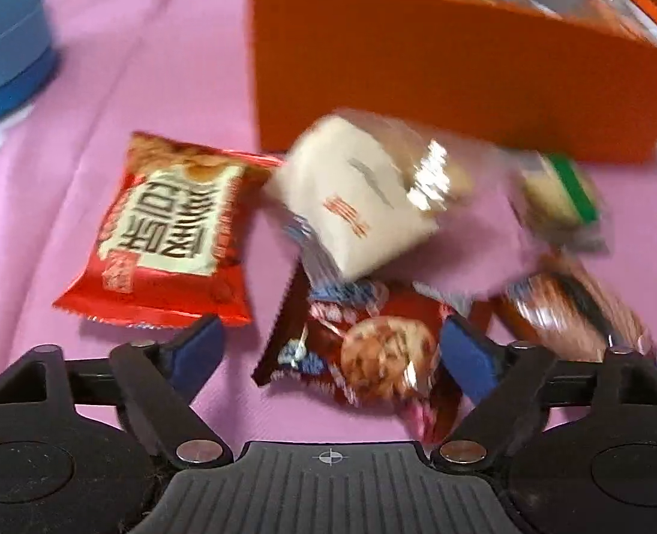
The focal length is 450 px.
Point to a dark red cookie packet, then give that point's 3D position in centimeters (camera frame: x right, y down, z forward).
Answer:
[369,351], at (1.5, 3.1, 16.2)

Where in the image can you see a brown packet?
(573, 309)

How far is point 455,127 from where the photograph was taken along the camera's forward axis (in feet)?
0.777

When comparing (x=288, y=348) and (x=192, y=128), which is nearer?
(x=288, y=348)

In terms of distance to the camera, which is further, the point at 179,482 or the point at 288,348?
the point at 288,348

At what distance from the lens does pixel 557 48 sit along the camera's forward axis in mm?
187

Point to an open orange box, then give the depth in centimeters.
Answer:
(447, 81), 20.9 centimeters

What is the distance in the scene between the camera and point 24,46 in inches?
9.76

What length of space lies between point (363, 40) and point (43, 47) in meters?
0.263

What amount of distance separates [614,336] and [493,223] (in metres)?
0.094

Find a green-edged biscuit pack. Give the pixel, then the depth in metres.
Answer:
[561,195], 0.221 metres

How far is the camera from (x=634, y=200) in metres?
0.252

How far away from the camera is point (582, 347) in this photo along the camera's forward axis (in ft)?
0.538

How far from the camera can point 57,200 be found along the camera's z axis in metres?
0.227

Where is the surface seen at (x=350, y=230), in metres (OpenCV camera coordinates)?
(0.008, -0.012, 0.153)

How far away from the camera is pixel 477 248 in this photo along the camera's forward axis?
0.224m

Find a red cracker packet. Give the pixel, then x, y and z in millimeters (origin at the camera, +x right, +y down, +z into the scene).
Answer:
(174, 231), at (-67, -15, 187)

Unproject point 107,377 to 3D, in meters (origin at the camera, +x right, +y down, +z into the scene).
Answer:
(-0.048, 0.025, 0.088)

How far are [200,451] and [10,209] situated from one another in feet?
0.790

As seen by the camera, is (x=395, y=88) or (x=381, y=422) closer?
(x=381, y=422)

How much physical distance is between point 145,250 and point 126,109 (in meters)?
0.151

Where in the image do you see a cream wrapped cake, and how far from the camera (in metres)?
[363, 201], 0.158 metres

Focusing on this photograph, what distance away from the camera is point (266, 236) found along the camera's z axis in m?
0.222
